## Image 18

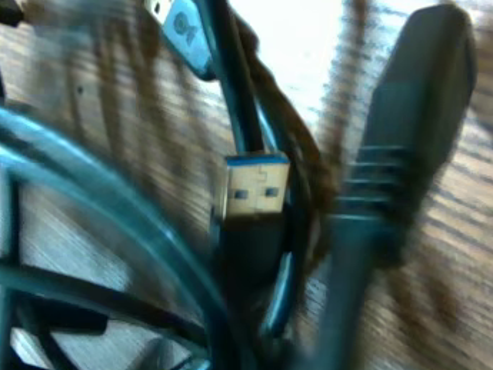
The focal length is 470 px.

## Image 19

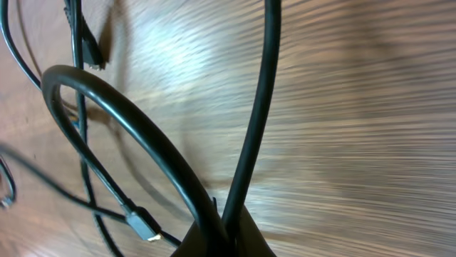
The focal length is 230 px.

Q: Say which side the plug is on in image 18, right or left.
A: Left.
